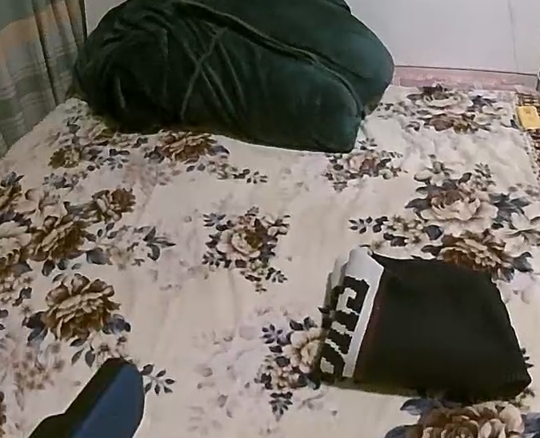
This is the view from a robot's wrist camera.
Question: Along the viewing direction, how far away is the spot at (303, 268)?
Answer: 90.8 centimetres

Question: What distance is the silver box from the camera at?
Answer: not found

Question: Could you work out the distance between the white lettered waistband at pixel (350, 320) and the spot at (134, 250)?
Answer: 49.0 centimetres

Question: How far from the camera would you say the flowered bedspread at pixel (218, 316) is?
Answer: 83.6 centimetres

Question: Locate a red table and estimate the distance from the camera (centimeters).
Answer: can't see any red table

